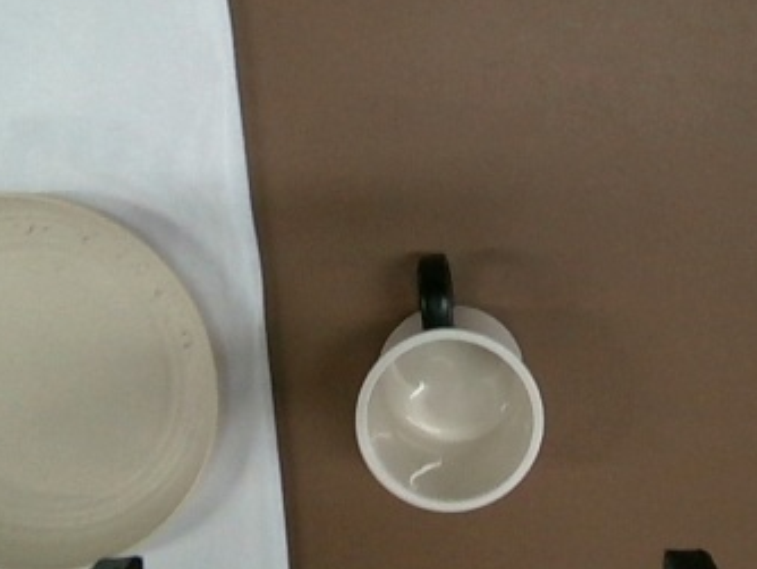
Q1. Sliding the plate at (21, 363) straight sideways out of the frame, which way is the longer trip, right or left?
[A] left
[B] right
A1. [B] right

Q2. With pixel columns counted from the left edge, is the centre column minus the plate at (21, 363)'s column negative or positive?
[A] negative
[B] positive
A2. [B] positive

